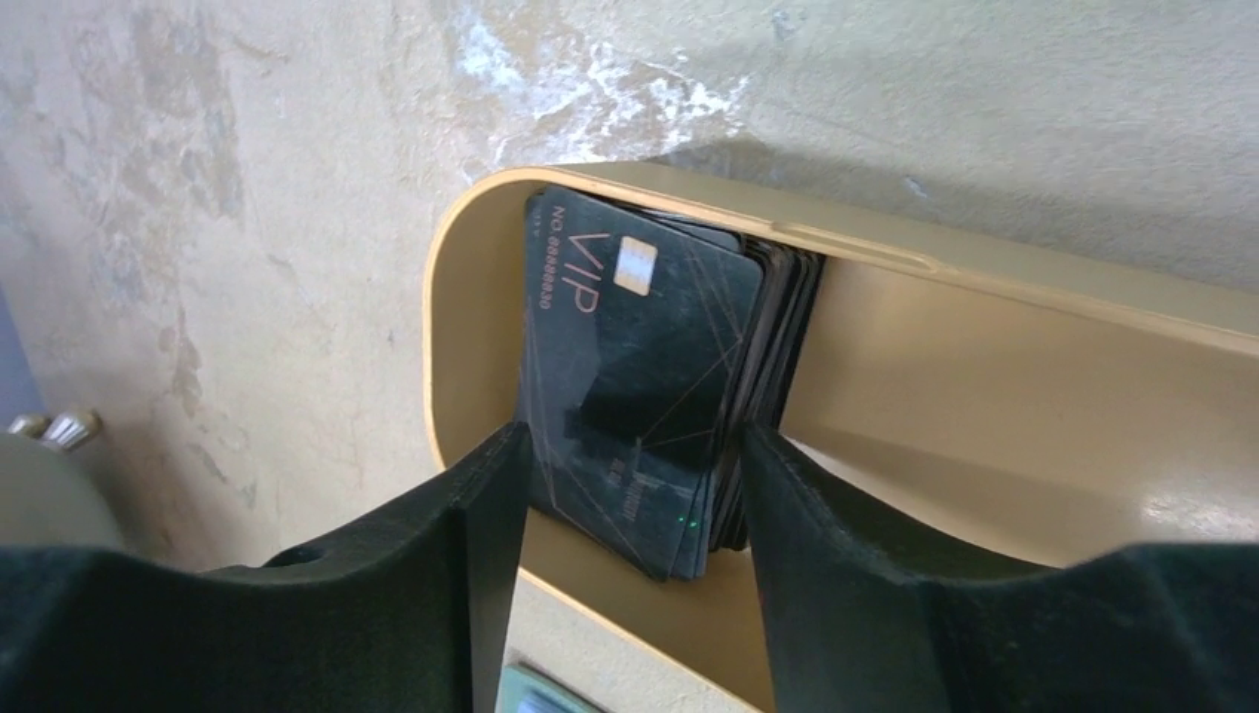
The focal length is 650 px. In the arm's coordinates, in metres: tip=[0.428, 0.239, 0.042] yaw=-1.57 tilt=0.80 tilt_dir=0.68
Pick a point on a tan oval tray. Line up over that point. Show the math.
Tan oval tray: pixel (891, 260)
Spot straight below the gripper: (634, 433)
Offset right in the image ≈ 0.055 m
Offset up in the image ≈ 0.046 m
Image right, in the arm's axes = (cos(yaw), sin(yaw)) = (cos(-1.57), sin(-1.57)) = (0.001, -1.000)
Image up, in the arm's axes = (-sin(yaw), cos(yaw)) = (1.000, 0.001)
Move = offset right * image right + offset up * image up = 0.055 * (0.001, -1.000) + 0.046 * (1.000, 0.001) = (0.046, -0.055) m
Target = tip + move = (0.428, 0.239) + (0.046, -0.055) = (0.474, 0.184) m
Distance to move = sqrt(0.046^2 + (-0.055)^2) = 0.072 m
Lined up to begin with (within 0.02 m)? 0.072 >= 0.02, so no
